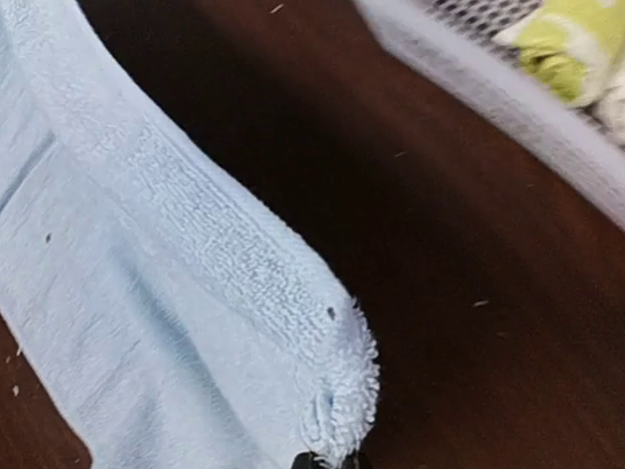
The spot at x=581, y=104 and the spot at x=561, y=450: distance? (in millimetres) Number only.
219
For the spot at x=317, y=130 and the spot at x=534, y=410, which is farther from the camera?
spot at x=317, y=130
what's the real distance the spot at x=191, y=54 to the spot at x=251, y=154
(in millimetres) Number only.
108
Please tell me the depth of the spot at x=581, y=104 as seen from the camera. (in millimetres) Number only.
249
